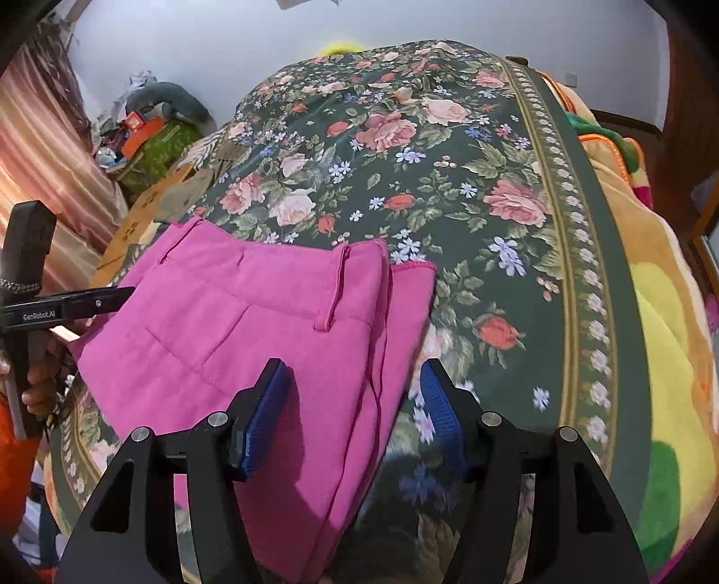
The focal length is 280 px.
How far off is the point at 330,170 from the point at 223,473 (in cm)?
27.1

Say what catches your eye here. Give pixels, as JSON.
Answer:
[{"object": "yellow-orange blanket", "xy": [652, 315]}]

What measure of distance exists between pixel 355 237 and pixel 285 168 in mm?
148

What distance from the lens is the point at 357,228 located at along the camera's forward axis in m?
0.21

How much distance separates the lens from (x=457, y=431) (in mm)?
70

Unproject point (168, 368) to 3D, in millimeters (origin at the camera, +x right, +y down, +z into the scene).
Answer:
(-101, 39, 125)

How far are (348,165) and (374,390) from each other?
0.23 meters

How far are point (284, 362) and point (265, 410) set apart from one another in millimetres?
38

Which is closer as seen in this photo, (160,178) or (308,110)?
(308,110)

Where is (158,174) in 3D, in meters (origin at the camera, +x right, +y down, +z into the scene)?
(-1.088, -0.690, 1.172)

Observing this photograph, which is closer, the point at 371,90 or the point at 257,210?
the point at 257,210

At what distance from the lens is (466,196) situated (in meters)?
0.18

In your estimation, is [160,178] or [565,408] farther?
[160,178]

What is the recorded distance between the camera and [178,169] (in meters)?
0.81

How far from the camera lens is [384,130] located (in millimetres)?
257

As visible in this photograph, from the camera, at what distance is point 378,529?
8.1 centimetres

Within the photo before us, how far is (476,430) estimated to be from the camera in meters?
0.07

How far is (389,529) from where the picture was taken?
80 millimetres
